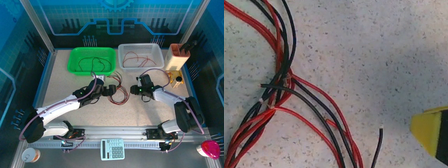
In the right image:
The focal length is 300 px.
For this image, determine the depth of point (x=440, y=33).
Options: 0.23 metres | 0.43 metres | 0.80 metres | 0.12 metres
0.43 metres
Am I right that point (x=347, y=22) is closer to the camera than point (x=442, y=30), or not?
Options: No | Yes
Yes
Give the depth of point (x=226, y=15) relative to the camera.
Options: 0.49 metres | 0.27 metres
0.27 metres
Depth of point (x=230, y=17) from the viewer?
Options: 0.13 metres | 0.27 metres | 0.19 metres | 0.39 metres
0.27 metres
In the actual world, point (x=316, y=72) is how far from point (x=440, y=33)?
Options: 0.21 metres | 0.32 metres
0.21 metres
